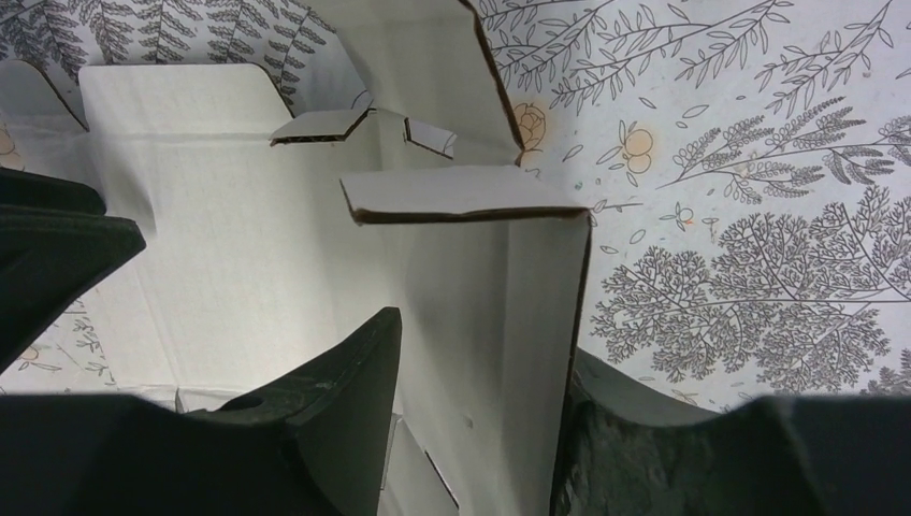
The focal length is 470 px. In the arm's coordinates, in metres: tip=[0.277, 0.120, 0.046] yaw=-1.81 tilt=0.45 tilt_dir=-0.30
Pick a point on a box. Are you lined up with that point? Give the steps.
Box: at (251, 244)
Spot straight below the gripper: (455, 263)
Gap right in the image ≈ -0.080 m
Gap up in the image ≈ 0.010 m
Image right, in the arm's axes = (cos(yaw), sin(yaw)) = (cos(-1.81), sin(-1.81)) = (-0.237, -0.972)
Image up, in the arm's axes = (-sin(yaw), cos(yaw)) = (0.972, -0.237)
Move = gap right × image right + gap up × image up = -0.080 × (-0.237, -0.972) + 0.010 × (0.972, -0.237) = (0.029, 0.075) m
Target = tip + move = (0.277, 0.120) + (0.029, 0.075) = (0.306, 0.195) m
Length of the move = √(0.029² + 0.075²) = 0.080 m
Lined up (within 0.02 m)? 0.080 ≥ 0.02, so no
